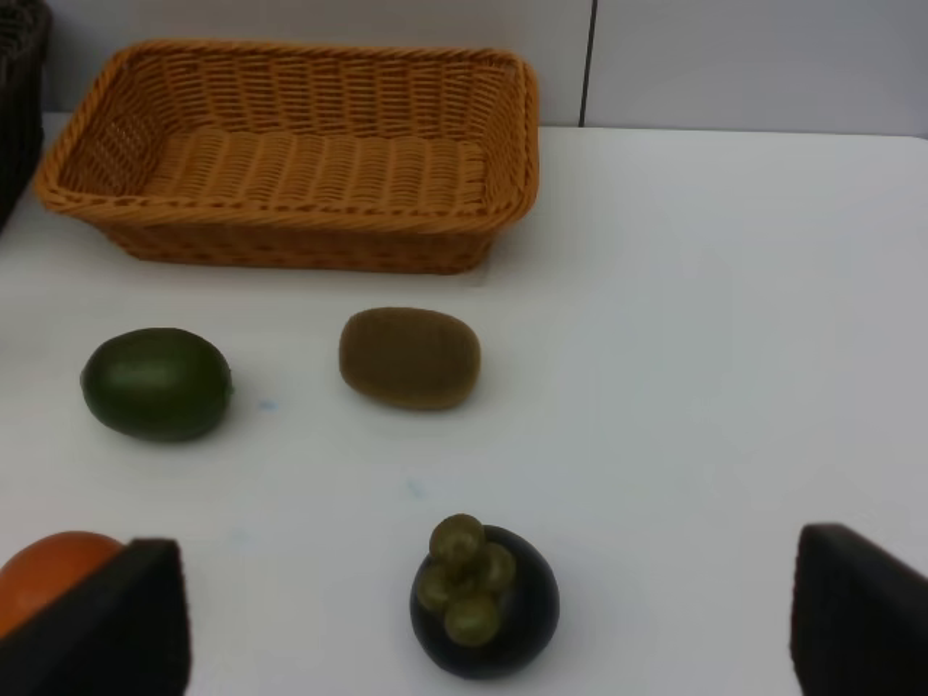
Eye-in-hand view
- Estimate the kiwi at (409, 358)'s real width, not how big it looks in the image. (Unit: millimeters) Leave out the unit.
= 75
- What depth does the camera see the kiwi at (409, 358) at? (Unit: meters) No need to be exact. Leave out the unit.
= 0.46
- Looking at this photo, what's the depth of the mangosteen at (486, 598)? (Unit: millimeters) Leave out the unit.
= 348
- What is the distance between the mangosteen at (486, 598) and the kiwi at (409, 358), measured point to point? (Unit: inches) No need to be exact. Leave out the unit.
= 6
